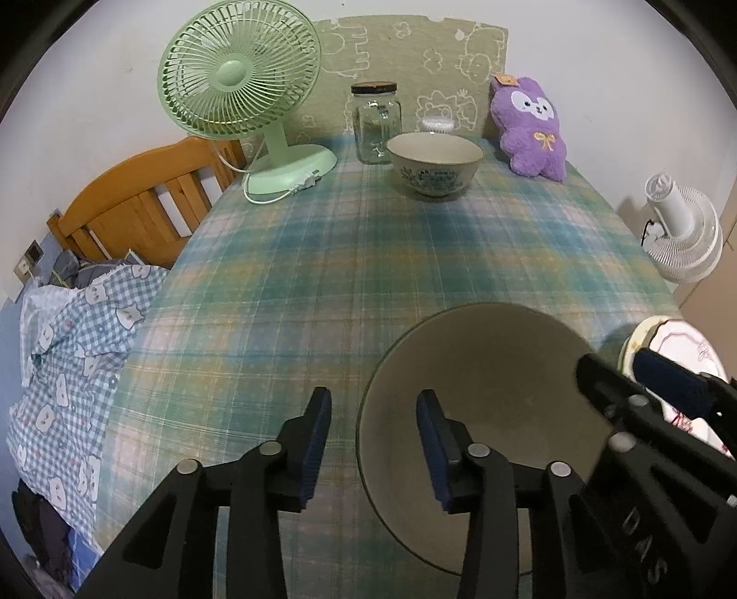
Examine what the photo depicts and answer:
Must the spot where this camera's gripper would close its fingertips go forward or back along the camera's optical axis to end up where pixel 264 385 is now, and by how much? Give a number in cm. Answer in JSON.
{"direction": "forward", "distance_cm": 8.1}

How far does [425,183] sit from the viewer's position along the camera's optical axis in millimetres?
300

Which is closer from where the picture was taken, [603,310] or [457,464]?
[457,464]

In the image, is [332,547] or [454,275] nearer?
[332,547]

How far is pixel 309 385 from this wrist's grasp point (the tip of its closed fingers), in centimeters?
9.3

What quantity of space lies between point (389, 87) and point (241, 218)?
0.295 m

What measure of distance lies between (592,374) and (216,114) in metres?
0.430

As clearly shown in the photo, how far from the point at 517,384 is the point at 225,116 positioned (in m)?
0.407

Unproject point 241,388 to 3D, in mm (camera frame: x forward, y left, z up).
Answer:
(211, 107, -55)

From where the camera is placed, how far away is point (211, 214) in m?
0.381

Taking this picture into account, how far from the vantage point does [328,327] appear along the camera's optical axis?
23.8cm

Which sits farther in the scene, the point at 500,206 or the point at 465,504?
the point at 500,206

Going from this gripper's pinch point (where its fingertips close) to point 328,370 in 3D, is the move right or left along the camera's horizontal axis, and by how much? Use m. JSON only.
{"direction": "left", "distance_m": 0.033}

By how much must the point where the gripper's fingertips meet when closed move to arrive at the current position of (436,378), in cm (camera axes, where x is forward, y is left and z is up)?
(0.0, -3.1, 0.8)

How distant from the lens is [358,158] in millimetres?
435

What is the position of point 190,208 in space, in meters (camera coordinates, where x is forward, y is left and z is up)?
(0.581, 0.470, 0.294)

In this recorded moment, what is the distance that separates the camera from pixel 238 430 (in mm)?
190

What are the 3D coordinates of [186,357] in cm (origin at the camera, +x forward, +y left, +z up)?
(23.0, 17.9, -3.4)

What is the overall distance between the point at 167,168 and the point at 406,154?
573 mm

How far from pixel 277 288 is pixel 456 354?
0.198 m

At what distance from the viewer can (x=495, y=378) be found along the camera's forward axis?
0.134 m

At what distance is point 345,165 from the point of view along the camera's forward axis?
42.6cm

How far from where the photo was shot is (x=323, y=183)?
39.2 centimetres

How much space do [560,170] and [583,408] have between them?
460 mm

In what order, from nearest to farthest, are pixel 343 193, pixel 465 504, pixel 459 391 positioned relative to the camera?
pixel 465 504, pixel 459 391, pixel 343 193

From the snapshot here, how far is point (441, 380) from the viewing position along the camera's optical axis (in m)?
0.132

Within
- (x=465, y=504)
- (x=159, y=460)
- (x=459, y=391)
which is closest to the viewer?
(x=465, y=504)
